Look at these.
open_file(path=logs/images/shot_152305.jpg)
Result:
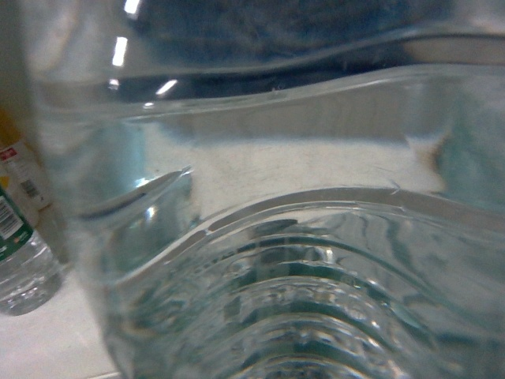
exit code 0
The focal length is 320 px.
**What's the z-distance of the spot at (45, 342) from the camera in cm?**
Approx. 26.2 cm

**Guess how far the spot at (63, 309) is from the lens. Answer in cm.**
Approx. 28.3 cm

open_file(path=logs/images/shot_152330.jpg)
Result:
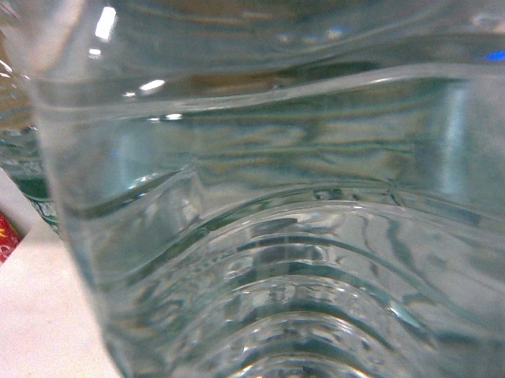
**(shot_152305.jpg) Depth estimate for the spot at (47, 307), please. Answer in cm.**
Approx. 29.1 cm

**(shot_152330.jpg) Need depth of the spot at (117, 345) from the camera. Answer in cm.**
Approx. 19.7 cm

